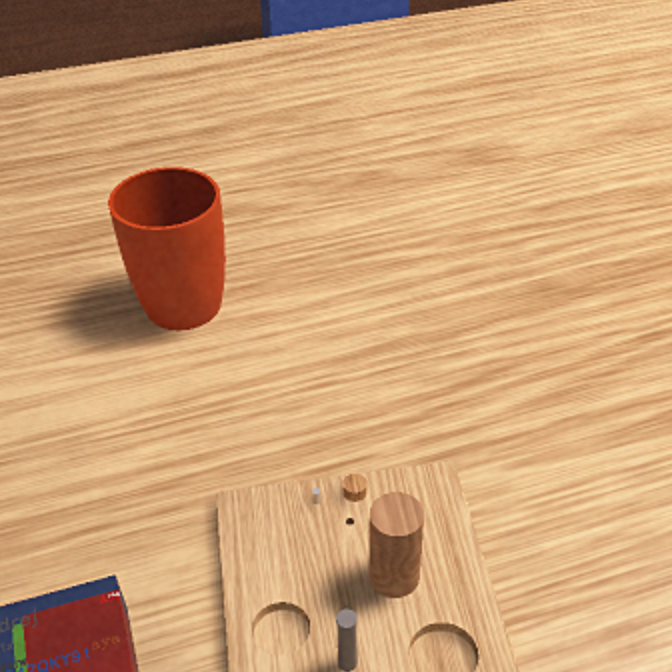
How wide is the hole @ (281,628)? approximately 0.028 meters
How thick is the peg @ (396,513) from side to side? approximately 0.026 meters
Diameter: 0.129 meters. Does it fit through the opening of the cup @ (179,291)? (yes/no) no
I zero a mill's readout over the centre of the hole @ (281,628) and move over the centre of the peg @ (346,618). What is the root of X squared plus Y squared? approximately 0.037 meters
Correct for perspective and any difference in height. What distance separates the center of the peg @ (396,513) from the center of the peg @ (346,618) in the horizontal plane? approximately 0.053 meters
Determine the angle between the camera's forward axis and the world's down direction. approximately 48 degrees
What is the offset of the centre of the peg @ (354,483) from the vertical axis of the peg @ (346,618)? approximately 0.101 meters
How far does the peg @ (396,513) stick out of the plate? approximately 0.052 meters
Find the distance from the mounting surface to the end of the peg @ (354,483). approximately 0.008 meters
